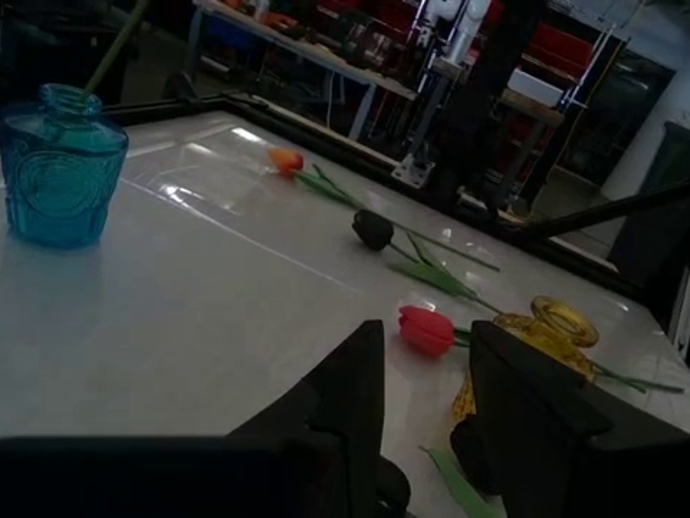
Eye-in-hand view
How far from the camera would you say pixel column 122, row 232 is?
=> 14.8 in.
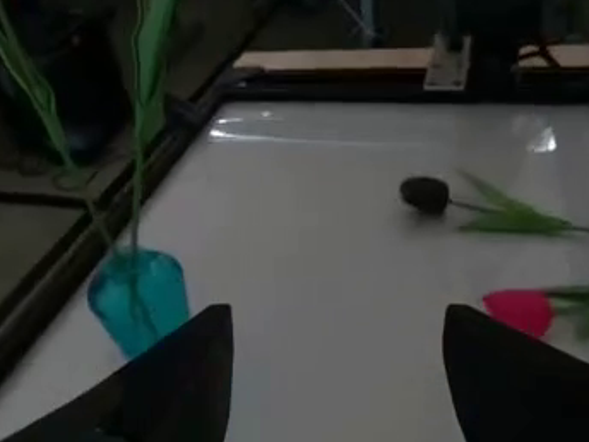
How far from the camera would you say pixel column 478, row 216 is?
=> 20.8 in.
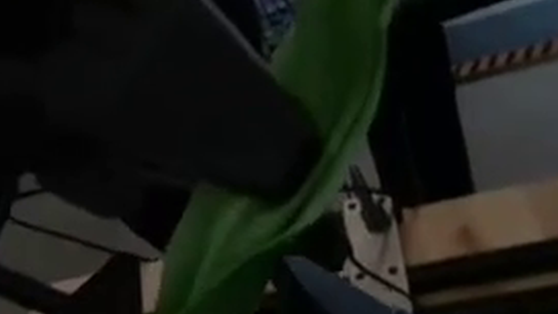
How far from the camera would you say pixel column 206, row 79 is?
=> 3.9 in.
